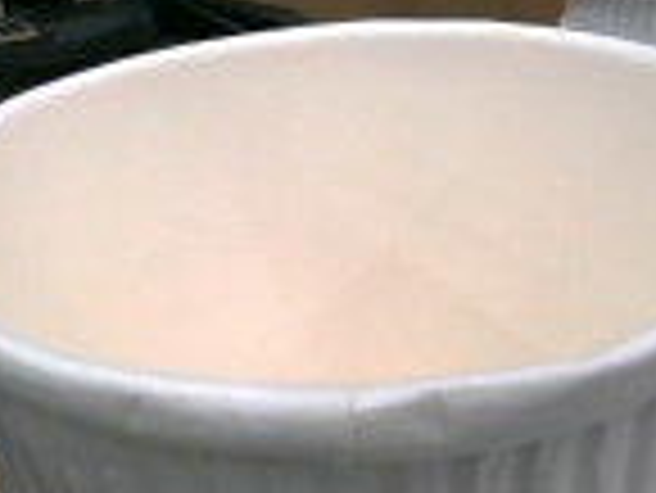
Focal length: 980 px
Is it the single blue-banded cup at column 355, row 468 or the surface at column 128, row 205 that's closer to the camera?
Answer:
Comparing the single blue-banded cup at column 355, row 468 with the surface at column 128, row 205, the nearer to the camera is the single blue-banded cup at column 355, row 468.
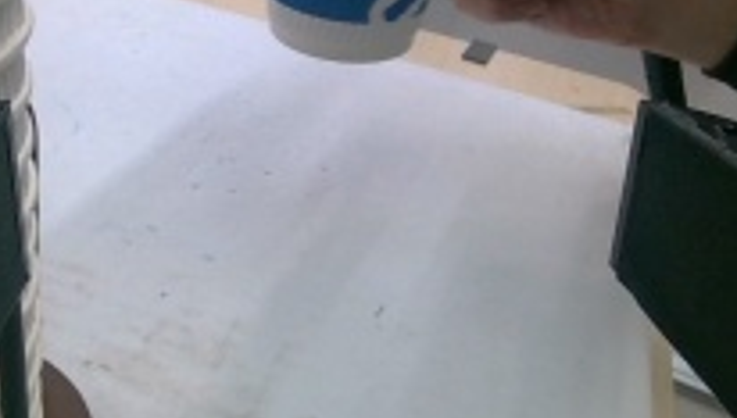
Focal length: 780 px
Is it the surface at column 441, row 219 or the surface at column 481, row 326 that's closer to the camera?
Answer:
Comparing the surface at column 441, row 219 with the surface at column 481, row 326, the nearer to the camera is the surface at column 481, row 326.
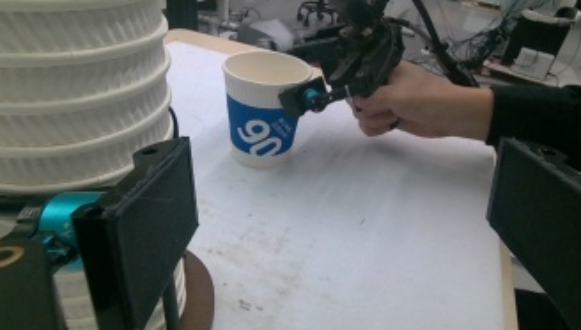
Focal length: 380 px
Is it the surface at column 29, row 167 or the cup at column 264, row 114 that's closer to the camera?
Answer:
Comparing the surface at column 29, row 167 with the cup at column 264, row 114, the nearer to the camera is the surface at column 29, row 167.
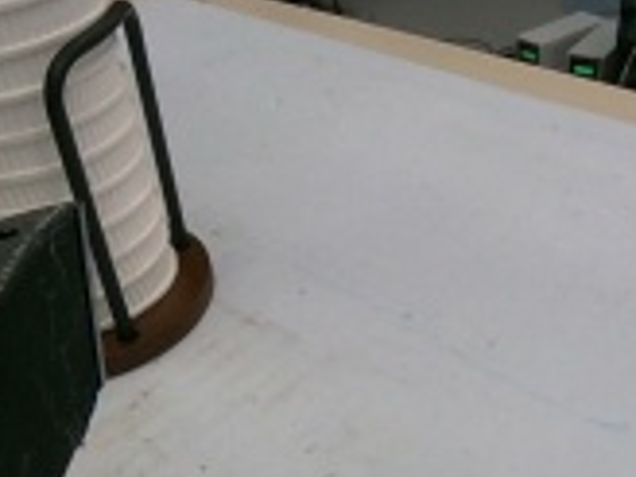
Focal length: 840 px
Is it the surface at column 308, row 277 or the bare white mat at column 440, row 475 that's closer to the camera?
Answer:
Comparing the surface at column 308, row 277 with the bare white mat at column 440, row 475, the nearer to the camera is the bare white mat at column 440, row 475.
